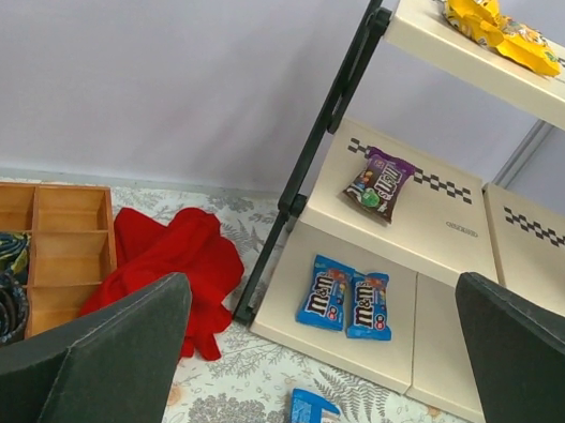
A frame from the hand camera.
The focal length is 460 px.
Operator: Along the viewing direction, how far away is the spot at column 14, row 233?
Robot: About 570 mm.
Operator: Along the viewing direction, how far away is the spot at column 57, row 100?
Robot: About 676 mm.
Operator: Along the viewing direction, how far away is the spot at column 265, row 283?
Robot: About 690 mm.
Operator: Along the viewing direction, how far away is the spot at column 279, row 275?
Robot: About 678 mm.
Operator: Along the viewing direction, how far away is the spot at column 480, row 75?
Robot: About 358 mm.
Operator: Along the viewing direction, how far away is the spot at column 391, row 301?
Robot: About 709 mm.
